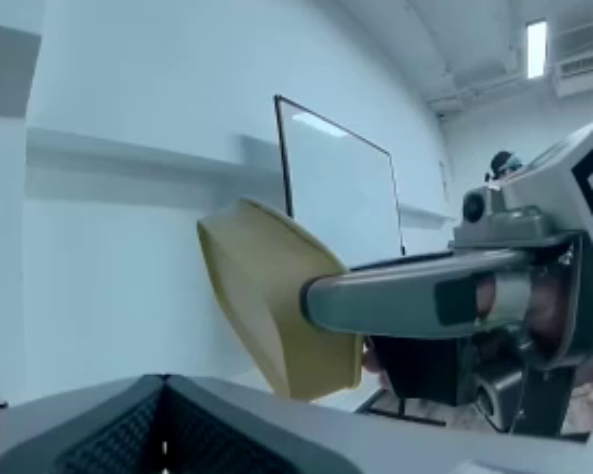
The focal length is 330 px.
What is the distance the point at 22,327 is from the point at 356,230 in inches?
52.08

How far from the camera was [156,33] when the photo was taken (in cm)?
90.5

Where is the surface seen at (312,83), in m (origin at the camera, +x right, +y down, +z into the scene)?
(0.119, -0.782, 1.652)

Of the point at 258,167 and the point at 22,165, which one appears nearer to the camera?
the point at 22,165

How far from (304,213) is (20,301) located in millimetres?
928

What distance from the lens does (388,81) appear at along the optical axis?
268.1 centimetres

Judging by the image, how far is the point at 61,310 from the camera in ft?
2.361

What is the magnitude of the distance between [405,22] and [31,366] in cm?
306.5

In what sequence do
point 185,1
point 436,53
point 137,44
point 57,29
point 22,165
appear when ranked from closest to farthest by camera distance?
1. point 22,165
2. point 57,29
3. point 137,44
4. point 185,1
5. point 436,53

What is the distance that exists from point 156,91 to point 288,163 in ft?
1.656

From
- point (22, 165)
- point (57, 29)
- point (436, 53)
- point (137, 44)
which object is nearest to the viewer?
point (22, 165)

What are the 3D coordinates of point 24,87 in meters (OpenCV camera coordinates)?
(-0.557, -0.334, 0.490)

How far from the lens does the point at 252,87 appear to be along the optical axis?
4.137 ft

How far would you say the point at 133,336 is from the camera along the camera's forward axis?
0.904 meters

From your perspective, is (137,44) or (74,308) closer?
(74,308)

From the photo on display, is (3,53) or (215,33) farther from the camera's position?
(215,33)

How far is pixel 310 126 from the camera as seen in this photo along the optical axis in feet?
4.226

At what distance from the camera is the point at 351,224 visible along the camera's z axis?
148.9 cm

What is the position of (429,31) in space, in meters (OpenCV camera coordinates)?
(1.170, -1.573, 2.479)

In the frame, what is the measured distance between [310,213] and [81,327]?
0.861 meters

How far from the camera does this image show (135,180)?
3.055 feet

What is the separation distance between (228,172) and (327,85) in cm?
93.8

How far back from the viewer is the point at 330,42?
1.914 m
